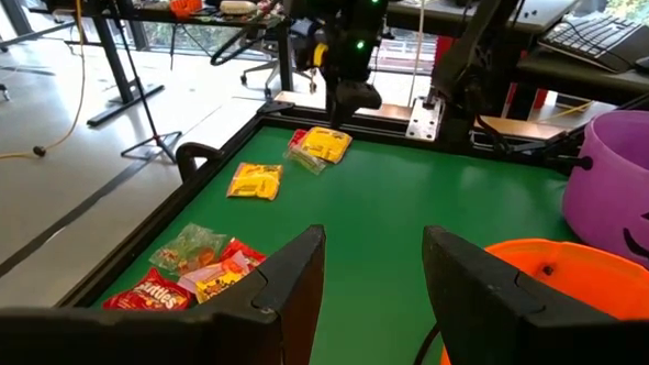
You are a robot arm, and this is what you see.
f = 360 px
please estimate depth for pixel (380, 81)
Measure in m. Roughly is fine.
3.08

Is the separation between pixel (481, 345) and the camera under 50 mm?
No

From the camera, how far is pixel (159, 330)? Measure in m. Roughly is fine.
0.04

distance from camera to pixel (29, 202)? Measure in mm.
1864

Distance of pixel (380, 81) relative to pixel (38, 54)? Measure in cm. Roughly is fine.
351

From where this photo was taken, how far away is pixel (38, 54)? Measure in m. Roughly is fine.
3.66

